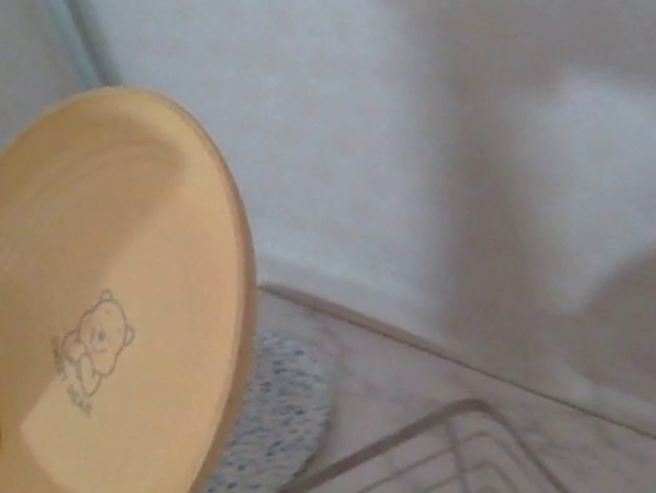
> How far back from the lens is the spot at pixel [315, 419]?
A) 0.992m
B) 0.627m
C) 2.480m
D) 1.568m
B) 0.627m
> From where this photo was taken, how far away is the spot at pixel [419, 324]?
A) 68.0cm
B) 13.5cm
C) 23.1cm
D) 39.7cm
A) 68.0cm
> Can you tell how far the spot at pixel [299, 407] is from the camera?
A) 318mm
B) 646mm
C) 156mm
B) 646mm
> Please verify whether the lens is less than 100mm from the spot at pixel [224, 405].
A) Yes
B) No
B) No
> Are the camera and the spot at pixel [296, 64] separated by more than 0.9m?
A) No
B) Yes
A) No
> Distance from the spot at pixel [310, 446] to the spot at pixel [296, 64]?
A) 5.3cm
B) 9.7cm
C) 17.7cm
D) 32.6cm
D) 32.6cm
